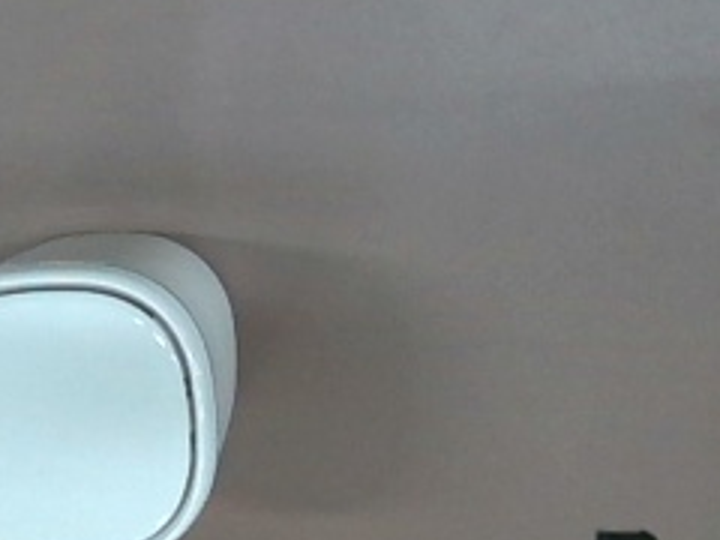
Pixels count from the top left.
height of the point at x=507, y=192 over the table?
Approx. 0.000 m
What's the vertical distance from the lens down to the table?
Approx. 0.608 m
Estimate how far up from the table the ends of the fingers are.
Approx. 0.458 m
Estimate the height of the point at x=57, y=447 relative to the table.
Approx. 0.139 m
